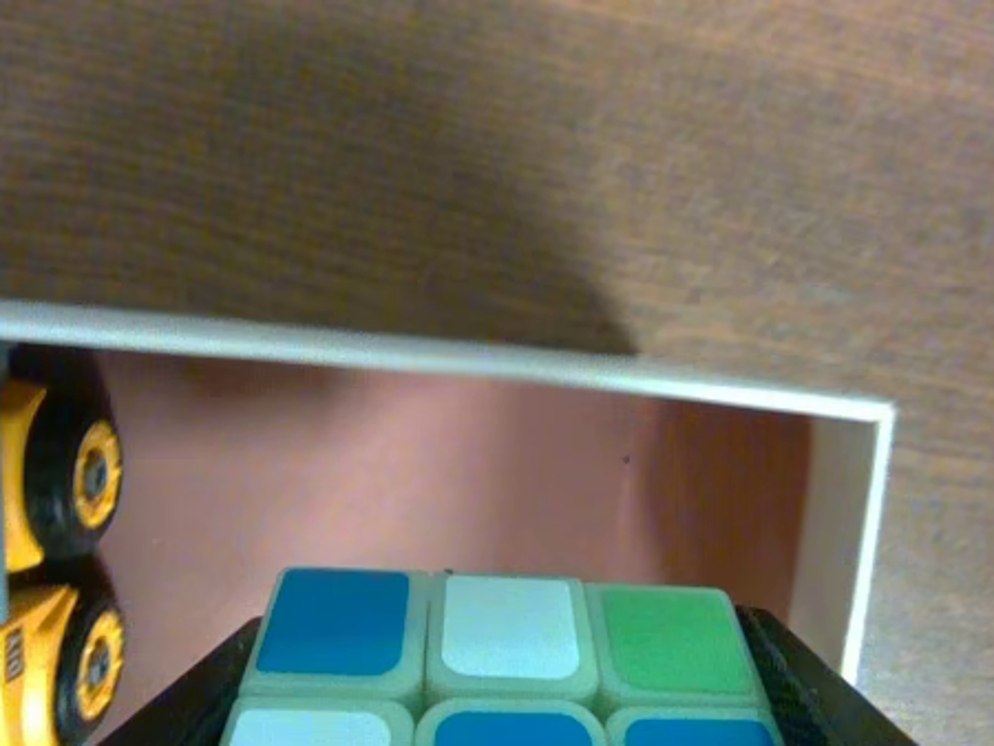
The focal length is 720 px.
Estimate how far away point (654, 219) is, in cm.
18.1
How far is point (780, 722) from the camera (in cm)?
6.9
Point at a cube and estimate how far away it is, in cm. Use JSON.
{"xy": [511, 621], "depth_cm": 8.2}
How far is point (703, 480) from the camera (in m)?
0.186
